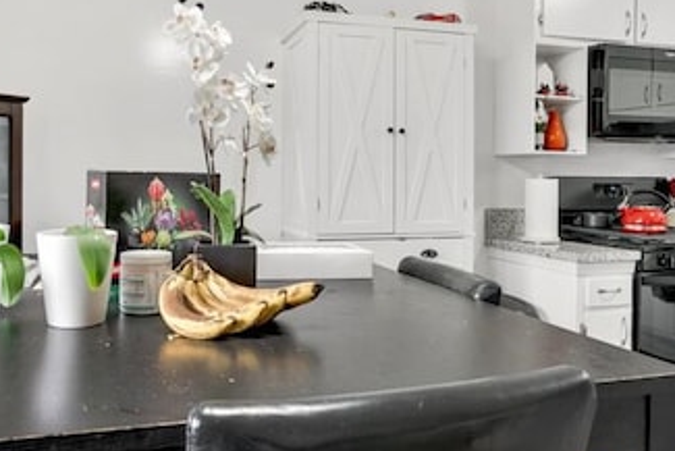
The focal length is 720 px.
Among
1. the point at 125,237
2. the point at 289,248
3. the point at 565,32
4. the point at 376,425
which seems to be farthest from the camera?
the point at 565,32

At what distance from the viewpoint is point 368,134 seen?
10.7 ft

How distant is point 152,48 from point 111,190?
817 millimetres

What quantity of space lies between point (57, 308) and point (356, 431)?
32.0 inches

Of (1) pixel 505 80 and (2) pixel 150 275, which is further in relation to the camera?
(1) pixel 505 80

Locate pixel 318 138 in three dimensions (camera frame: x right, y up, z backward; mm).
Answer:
(-78, 387, -3211)

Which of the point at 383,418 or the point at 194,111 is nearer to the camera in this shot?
the point at 383,418

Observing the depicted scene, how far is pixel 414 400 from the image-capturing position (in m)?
0.67

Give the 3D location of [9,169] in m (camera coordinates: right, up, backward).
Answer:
(-1.27, 0.22, -2.88)

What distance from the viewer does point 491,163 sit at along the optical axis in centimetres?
384

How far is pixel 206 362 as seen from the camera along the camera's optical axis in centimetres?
108

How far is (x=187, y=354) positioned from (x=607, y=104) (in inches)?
116

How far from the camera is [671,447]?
3.32ft

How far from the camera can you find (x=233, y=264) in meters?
1.48

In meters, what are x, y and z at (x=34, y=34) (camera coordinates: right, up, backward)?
(-1.32, 0.84, -3.24)

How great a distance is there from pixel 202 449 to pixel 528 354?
0.61 meters

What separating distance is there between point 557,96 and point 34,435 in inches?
128

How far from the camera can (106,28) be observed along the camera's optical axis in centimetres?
333

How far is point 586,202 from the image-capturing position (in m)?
3.90

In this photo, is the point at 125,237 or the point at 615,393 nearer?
the point at 615,393

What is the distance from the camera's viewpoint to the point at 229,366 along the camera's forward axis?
105 cm

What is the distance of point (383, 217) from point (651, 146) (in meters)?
1.76

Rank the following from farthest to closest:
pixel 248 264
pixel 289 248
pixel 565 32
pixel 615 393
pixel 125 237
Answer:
pixel 565 32 → pixel 125 237 → pixel 289 248 → pixel 248 264 → pixel 615 393
